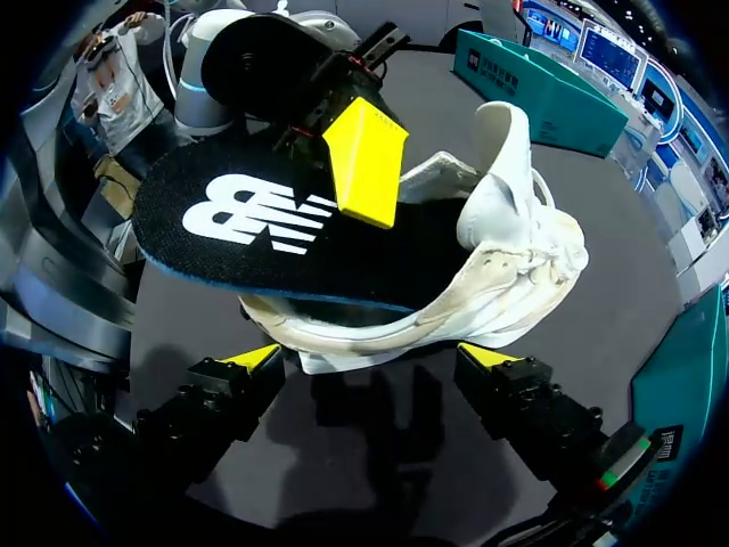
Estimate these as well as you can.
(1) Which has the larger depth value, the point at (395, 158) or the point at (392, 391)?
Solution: Farther: the point at (392, 391)
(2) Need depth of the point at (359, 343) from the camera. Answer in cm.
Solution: The point at (359, 343) sits about 10.8 cm away.
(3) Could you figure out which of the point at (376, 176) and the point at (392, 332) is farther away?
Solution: The point at (392, 332) is the farther one.
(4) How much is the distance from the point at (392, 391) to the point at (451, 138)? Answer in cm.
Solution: 33.5 cm or so.
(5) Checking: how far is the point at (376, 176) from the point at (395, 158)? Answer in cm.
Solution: ~1.4 cm
